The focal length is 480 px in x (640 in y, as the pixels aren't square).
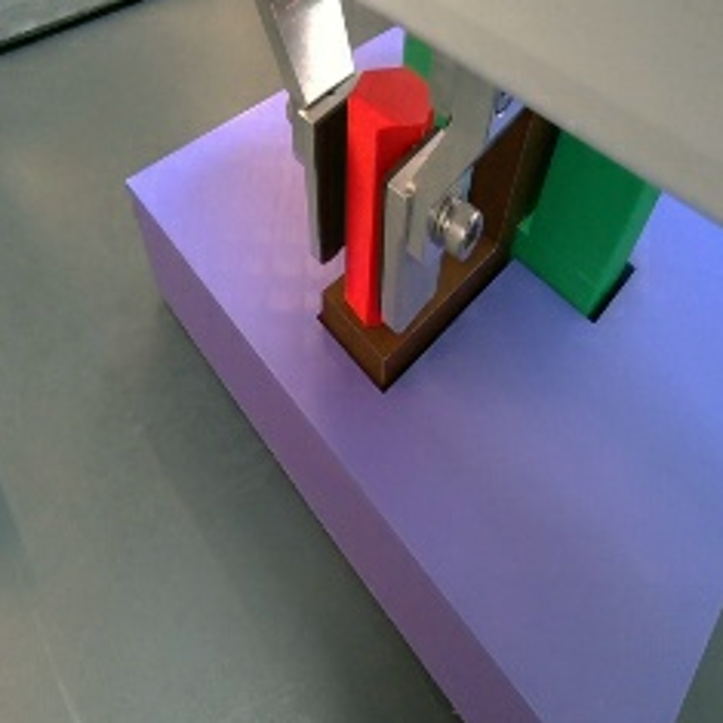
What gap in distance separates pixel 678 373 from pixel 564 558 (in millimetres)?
74

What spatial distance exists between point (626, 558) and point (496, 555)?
3.7 cm

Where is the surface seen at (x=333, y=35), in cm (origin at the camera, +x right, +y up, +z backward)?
(-0.8, 6.8, -13.4)

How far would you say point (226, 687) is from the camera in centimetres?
16.1

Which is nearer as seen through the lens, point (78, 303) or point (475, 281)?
point (475, 281)

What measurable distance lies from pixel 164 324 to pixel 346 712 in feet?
0.512

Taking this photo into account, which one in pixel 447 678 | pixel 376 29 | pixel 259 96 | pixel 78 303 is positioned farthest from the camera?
pixel 376 29

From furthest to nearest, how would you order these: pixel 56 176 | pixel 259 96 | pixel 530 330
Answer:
pixel 259 96 > pixel 56 176 > pixel 530 330

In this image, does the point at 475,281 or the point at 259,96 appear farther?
the point at 259,96

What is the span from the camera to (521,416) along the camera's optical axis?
0.514ft

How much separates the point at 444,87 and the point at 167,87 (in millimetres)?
281

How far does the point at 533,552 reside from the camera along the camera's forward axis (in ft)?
0.444

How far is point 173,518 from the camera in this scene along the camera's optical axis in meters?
0.188

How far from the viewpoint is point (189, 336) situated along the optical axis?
0.757 ft

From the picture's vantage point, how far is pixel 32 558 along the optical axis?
0.177 m

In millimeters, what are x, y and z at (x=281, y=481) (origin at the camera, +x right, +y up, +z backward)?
(-33, -37, -199)

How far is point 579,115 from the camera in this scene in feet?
0.217

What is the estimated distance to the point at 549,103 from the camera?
69mm

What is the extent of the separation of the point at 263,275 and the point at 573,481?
0.118 m

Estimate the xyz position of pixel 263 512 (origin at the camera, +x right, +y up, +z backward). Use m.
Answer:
(-0.040, -0.046, -0.192)

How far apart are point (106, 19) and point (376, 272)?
0.353 m

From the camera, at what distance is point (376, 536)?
0.148m
